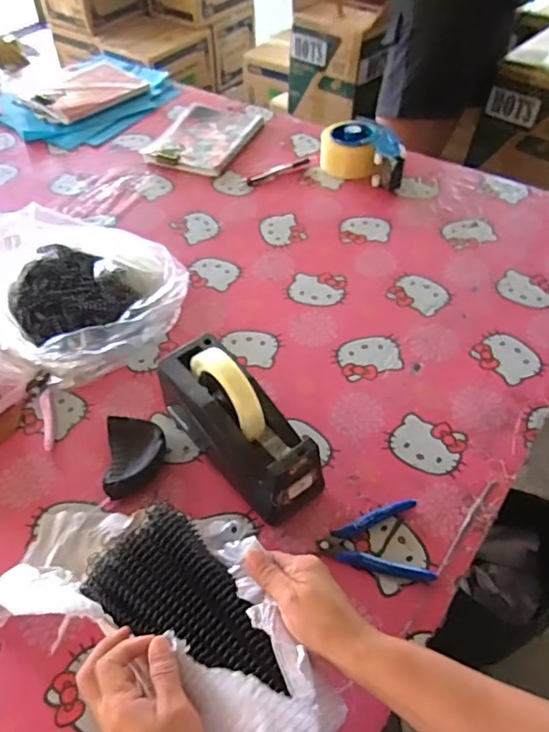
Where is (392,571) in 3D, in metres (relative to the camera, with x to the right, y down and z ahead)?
(0.116, 0.204, 0.528)

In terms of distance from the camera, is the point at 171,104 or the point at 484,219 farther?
the point at 171,104

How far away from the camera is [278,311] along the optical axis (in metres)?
0.780

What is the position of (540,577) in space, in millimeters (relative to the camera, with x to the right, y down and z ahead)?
(565, 454, 1159)

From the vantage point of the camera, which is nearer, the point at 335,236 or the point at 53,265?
the point at 53,265

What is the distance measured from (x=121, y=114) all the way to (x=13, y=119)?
0.218 meters

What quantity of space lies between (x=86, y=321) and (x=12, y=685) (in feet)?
1.411

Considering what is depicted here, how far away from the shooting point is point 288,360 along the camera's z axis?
28.31 inches

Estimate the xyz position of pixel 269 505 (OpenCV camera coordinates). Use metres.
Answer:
(-0.006, 0.140, 0.532)

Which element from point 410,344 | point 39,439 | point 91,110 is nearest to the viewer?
point 39,439

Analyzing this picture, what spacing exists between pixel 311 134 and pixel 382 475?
762mm

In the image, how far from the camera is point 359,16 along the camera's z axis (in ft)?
5.701

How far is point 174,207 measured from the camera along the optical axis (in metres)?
0.952

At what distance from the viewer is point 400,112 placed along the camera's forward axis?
1.473m

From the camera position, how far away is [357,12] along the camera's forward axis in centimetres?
174.9

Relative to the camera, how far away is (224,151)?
1034 millimetres

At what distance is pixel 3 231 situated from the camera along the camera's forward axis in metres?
0.797

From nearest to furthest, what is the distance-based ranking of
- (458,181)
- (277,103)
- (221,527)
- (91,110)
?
(221,527) < (458,181) < (91,110) < (277,103)

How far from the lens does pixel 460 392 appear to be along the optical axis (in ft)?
2.235

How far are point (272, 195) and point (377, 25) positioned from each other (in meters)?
1.014

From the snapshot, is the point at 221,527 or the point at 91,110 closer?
the point at 221,527

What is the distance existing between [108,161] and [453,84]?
0.921m

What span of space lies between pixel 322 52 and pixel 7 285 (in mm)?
1458
